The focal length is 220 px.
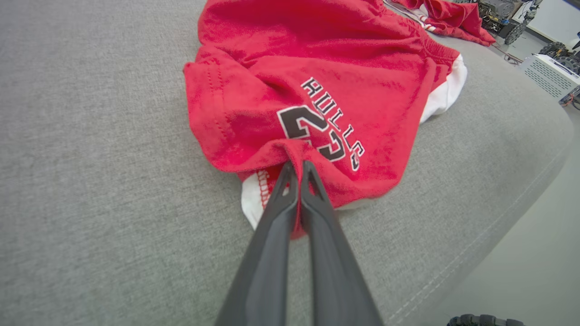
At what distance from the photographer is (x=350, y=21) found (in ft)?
0.633

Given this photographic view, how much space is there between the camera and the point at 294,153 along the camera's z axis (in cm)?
9.7

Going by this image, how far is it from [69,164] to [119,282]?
0.214 ft

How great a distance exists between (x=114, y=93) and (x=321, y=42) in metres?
0.169

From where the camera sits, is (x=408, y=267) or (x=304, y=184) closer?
(x=304, y=184)

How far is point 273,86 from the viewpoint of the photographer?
13.1cm

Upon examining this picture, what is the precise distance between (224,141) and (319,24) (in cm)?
15.0

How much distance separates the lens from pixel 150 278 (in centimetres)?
9.3

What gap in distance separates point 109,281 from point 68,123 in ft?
0.296

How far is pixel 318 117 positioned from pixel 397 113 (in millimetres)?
91

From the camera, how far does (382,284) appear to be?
122 mm

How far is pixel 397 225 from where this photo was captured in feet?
0.463

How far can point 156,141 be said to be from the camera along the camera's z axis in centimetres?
12.3

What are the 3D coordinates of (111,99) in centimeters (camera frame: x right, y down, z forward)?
(-10.9, -3.5, 13.2)

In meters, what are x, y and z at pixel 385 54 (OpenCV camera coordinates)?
(0.098, -0.104, 0.224)

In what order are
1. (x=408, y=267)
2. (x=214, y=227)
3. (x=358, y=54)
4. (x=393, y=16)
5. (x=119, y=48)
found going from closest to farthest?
(x=214, y=227)
(x=408, y=267)
(x=119, y=48)
(x=358, y=54)
(x=393, y=16)

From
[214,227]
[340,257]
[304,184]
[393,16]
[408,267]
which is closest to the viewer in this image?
[340,257]

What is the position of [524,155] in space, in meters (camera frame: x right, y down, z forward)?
(0.255, -0.001, 0.228)

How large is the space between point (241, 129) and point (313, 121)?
1.44 inches

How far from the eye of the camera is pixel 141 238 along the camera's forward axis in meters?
0.099

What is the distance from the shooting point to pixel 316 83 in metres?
0.141

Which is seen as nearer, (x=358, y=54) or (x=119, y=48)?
(x=119, y=48)

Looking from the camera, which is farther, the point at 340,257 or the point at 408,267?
the point at 408,267
